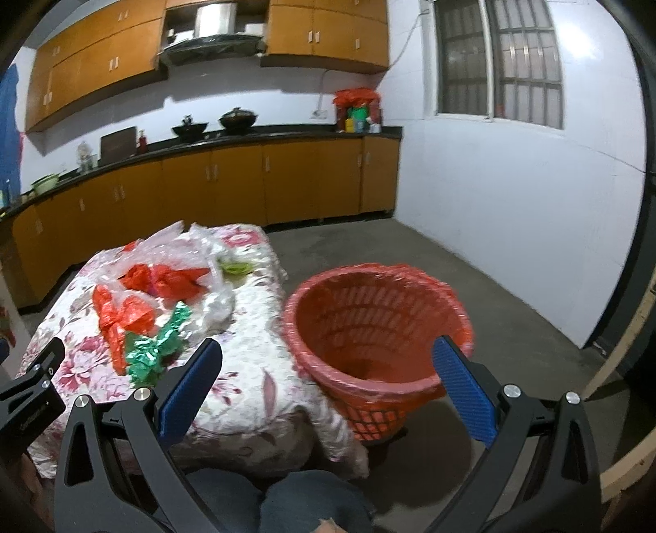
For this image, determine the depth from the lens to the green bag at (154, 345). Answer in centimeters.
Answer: about 25.2 cm
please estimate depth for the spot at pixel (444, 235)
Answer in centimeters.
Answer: about 173.4 cm
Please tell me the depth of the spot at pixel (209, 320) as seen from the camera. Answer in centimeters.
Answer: about 31.5 cm
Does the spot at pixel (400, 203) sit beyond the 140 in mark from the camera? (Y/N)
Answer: N
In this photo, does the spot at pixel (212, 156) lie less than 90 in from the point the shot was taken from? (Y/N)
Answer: Y
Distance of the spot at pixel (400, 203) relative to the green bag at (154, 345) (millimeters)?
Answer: about 2215 mm
